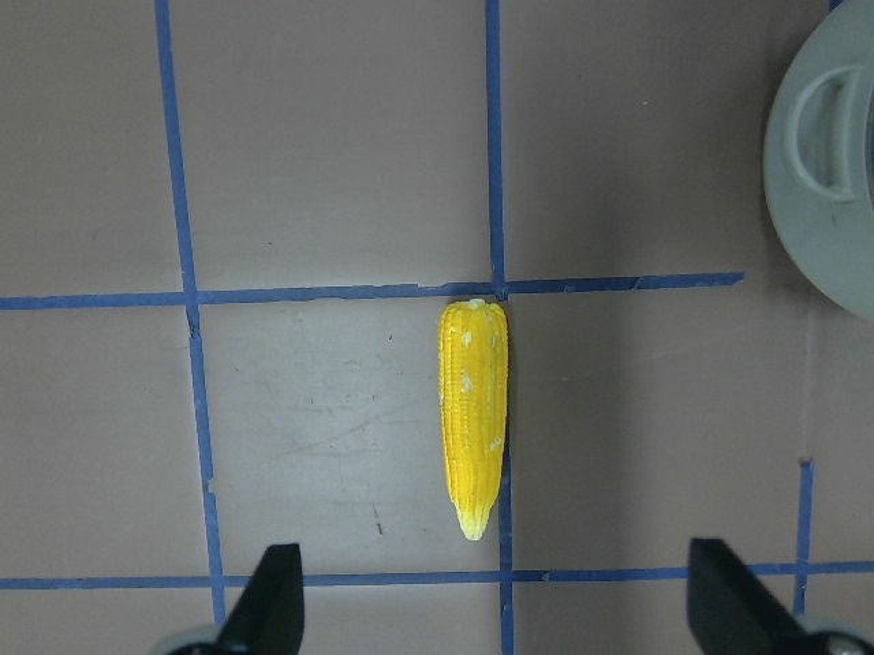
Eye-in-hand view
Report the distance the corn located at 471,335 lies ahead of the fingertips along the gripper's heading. 27.9 centimeters.
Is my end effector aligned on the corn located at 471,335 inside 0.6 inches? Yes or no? No.
